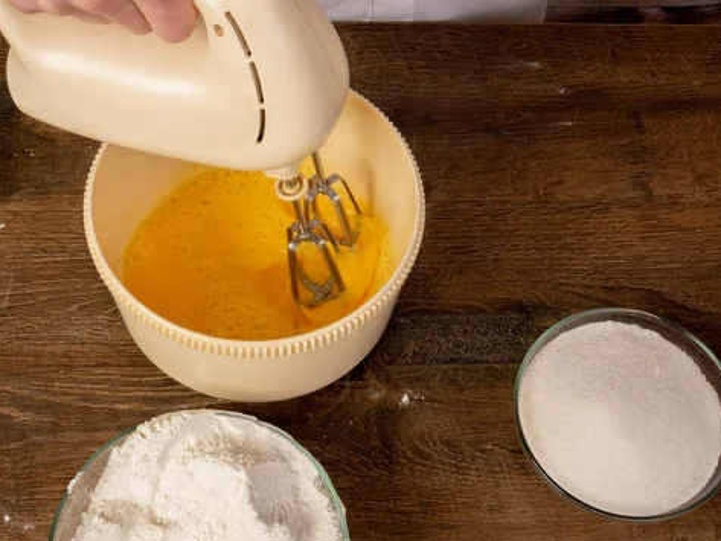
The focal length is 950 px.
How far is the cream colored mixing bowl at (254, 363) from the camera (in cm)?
74.8
